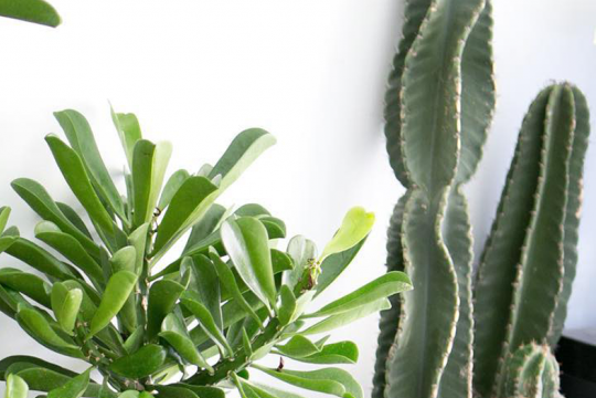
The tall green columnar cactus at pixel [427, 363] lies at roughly 1.82 meters from the camera.
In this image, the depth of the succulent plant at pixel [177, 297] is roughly 1.37 meters.
